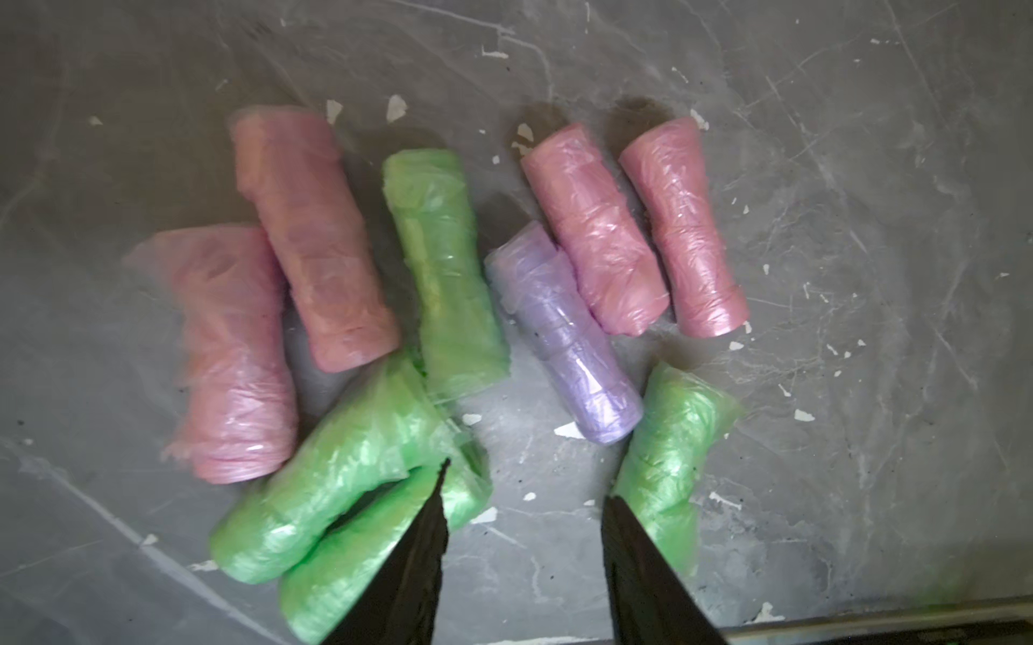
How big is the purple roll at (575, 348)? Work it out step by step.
Actual size ≈ 10.6 cm
Opposite edges: (510, 240), (627, 434)
Apparent size = √((627 − 510)² + (434 − 240)²) = 227 px
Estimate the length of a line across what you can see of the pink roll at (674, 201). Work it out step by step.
Actual size ≈ 10.0 cm
Opposite edges: (654, 128), (712, 336)
Apparent size = √((712 − 654)² + (336 − 128)²) = 216 px
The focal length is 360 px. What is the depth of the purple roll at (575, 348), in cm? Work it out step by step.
Distance = focal length × actual size ÷ apparent size = 360 × 10.6 ÷ 227 = 16.8 cm
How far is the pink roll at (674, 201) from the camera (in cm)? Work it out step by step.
Distance = focal length × actual size ÷ apparent size = 360 × 10.0 ÷ 216 = 16.7 cm
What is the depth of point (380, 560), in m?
0.160
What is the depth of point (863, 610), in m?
0.261
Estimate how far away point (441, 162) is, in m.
0.156
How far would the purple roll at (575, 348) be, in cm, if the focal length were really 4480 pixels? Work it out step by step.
Distance = focal length × actual size ÷ apparent size = 4480 × 10.6 ÷ 227 = 209.2 cm
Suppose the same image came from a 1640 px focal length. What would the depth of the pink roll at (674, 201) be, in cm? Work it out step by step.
Distance = focal length × actual size ÷ apparent size = 1640 × 10.0 ÷ 216 = 75.9 cm
